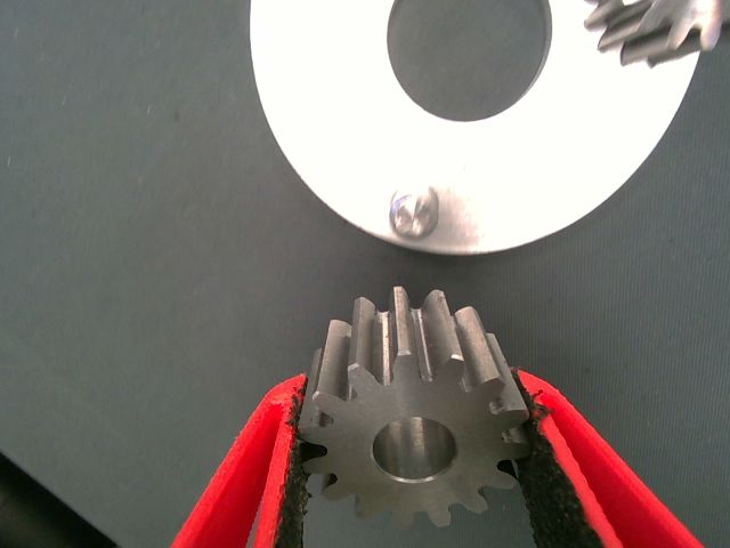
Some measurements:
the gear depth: 89 millimetres
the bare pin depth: 152 millimetres
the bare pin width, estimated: 17 millimetres
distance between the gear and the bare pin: 84 millimetres
